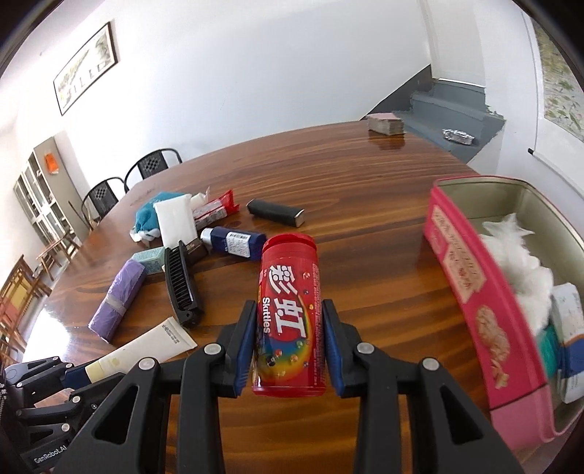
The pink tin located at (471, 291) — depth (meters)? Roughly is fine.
0.13 m
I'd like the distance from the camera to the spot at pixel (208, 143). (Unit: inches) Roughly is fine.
70 in
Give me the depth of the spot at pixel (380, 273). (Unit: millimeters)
191 mm
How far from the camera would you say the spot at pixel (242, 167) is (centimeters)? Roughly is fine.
49 cm
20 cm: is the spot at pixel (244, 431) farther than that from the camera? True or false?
false
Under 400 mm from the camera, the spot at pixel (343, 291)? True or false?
true
